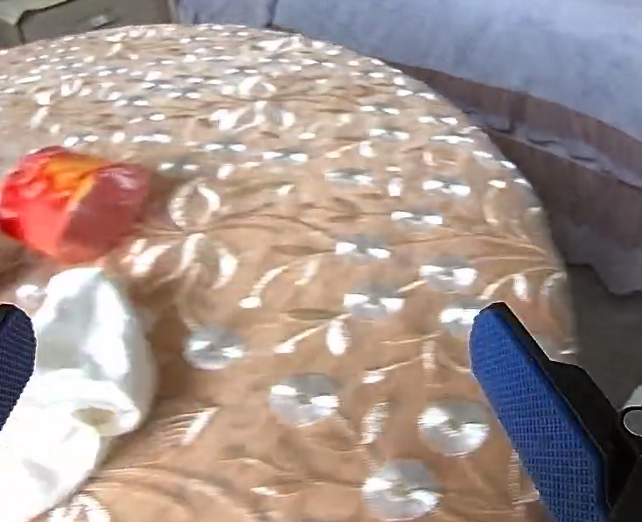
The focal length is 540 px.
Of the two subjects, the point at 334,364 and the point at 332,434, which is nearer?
the point at 332,434

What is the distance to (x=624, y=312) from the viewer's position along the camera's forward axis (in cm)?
88.5

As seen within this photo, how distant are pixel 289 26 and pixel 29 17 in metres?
0.664

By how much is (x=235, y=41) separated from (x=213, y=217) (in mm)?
284

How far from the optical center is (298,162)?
0.330 m

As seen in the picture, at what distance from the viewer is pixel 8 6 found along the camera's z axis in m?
1.160

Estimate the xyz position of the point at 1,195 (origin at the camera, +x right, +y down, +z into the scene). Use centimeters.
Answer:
(-16.7, -2.9, 24.7)

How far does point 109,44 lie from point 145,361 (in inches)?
17.97

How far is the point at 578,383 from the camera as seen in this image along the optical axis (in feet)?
0.280

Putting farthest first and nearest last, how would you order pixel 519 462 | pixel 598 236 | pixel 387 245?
1. pixel 598 236
2. pixel 387 245
3. pixel 519 462

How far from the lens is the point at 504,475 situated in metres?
0.172

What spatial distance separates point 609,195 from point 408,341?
76.0cm

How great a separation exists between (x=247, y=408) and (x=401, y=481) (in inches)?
2.56

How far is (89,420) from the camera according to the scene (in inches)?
6.64

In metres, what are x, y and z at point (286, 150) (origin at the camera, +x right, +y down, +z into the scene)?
(-0.022, -0.071, 0.340)

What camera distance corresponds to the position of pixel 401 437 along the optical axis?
189mm

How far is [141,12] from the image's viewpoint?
4.342 ft

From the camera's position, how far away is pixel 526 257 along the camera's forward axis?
0.829 ft

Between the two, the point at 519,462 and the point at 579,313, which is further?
the point at 579,313

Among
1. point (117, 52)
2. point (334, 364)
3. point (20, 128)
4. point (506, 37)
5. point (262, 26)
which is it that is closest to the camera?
point (334, 364)

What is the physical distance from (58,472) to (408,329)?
149 mm

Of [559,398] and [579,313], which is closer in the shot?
[559,398]

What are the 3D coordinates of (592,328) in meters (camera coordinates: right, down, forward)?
(0.484, 0.135, 0.873)
